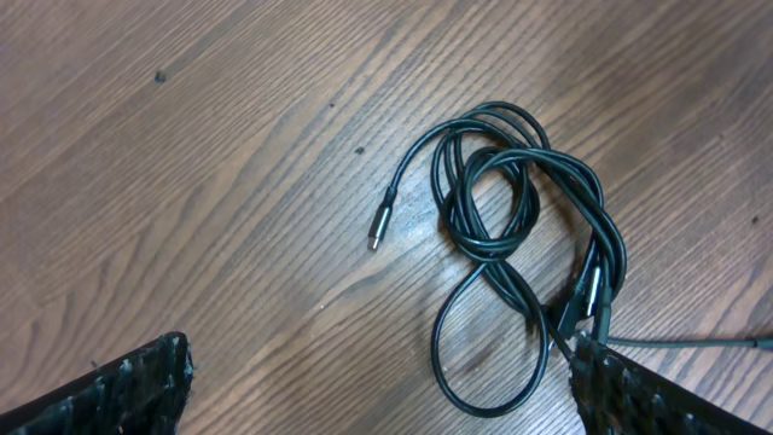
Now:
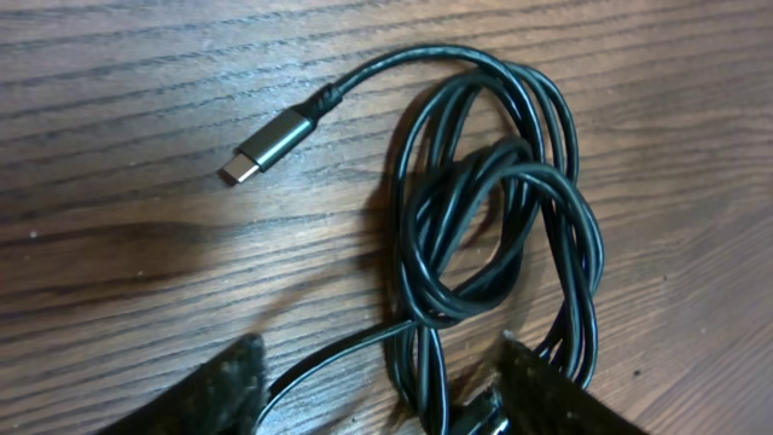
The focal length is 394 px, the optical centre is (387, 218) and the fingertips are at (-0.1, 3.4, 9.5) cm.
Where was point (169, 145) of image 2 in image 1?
[345, 251]
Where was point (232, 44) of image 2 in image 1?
[345, 199]
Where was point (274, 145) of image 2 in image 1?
[380, 226]
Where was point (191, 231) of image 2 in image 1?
[370, 279]
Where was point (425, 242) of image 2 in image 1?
[460, 226]
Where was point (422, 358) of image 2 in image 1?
[506, 280]
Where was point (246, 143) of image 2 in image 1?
[370, 231]
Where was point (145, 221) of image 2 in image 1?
[352, 284]
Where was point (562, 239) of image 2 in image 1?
[557, 180]
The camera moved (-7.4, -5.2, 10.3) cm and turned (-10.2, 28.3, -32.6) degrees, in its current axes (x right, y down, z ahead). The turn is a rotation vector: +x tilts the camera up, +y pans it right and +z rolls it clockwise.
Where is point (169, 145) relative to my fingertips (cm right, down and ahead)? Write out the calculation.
Same point in image 1: (345, 251)
Lens distortion: small
With the camera's turn undone = (345, 251) rotated by (10.2, -28.3, 32.6) degrees = (136, 86)
Parallax in y = 86 − 145 = -59 px
Pixels from centre = 86 − 218 = -132 px
Depth = (focal length × move down − pixels from centre × move ahead) ÷ parallax = (394 × (-5.2) − (-132) × 10.3) ÷ (-59) = (-2048.8 − (-1359.6)) ÷ (-59) = -689.2 ÷ (-59) = 11.7 cm
Right of the camera = (x − centre x) × depth ÷ focal length = (169 − 387) × 11.7 ÷ 394 = -6.5 cm
Down from the camera = (y − centre y) × depth ÷ focal length = (145 − 218) × 11.7 ÷ 394 = -2.2 cm
From the fingertips = (right, down, depth) − fingertips = (-6.5, -2.2, 11.7) − (-0.1, 3.4, 9.5) = (-6.4, -5.6, 2.2) cm
Would the fingertips close on that exact spot? no
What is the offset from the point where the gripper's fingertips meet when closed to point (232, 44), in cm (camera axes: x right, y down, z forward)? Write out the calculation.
Same point in image 1: (345, 199)
Lens distortion: small
With the camera's turn undone = (345, 199) rotated by (10.2, -28.3, 32.6) degrees = (170, 32)
Parallax in x = 170 − 232 = -62 px
Pixels from centre = 170 − 387 = -217 px
Depth = (focal length × move right − pixels from centre × move ahead) ÷ parallax = (394 × (-7.4) − (-217) × 10.3) ÷ (-62) = (-2915.6 − (-2235.1)) ÷ (-62) = -680.5 ÷ (-62) = 11.0 cm
Right of the camera = (x − centre x) × depth ÷ focal length = (232 − 387) × 11.0 ÷ 394 = -4.3 cm
Down from the camera = (y − centre y) × depth ÷ focal length = (44 − 218) × 11.0 ÷ 394 = -4.9 cm
From the fingertips = (right, down, depth) − fingertips = (-4.3, -4.9, 11.0) − (-0.1, 3.4, 9.5) = (-4.2, -8.3, 1.5) cm
Would the fingertips close on that exact spot? no
